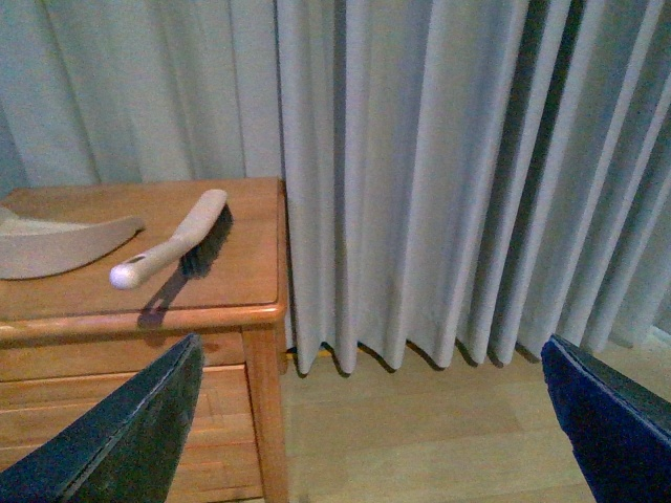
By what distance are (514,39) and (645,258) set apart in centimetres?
76.5

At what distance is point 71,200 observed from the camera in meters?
0.713

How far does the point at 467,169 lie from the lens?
2.762 feet

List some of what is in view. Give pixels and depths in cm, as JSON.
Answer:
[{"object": "brush", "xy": [173, 246], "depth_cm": 43.4}]

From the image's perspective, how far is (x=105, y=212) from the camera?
0.674 metres

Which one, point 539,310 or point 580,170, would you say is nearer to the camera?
point 580,170

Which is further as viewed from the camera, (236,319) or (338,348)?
(338,348)

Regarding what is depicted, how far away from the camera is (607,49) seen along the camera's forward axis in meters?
0.743

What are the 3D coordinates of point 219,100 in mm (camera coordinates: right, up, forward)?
(-208, 281, 745)

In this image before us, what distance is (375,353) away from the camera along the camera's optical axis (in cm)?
117.5

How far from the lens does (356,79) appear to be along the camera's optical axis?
2.319 feet

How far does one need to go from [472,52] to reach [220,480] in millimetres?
827

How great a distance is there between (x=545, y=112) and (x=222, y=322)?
2.380 ft

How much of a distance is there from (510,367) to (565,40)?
0.795 m

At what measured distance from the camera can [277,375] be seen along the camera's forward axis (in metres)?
0.528

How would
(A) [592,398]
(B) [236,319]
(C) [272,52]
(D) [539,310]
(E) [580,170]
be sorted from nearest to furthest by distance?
(A) [592,398] → (B) [236,319] → (C) [272,52] → (E) [580,170] → (D) [539,310]

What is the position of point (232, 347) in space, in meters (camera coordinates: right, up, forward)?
(-0.124, -0.109, 0.499)

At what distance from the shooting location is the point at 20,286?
493mm
